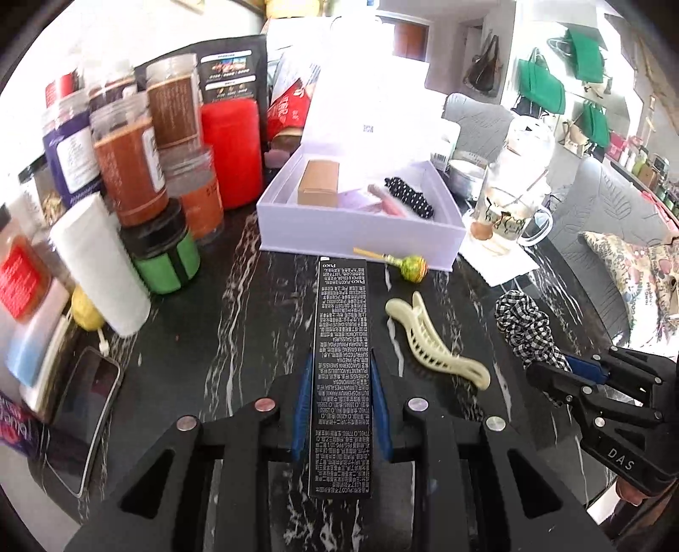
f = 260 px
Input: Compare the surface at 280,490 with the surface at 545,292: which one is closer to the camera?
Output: surface at 280,490
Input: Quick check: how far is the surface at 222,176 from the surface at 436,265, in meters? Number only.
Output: 0.291
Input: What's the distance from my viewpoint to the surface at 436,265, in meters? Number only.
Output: 0.279
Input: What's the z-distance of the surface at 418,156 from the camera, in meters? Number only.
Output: 0.389
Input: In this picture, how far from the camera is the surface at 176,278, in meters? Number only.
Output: 0.224
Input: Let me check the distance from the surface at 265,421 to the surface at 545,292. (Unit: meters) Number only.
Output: 0.366
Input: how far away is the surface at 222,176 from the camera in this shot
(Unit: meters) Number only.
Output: 0.298
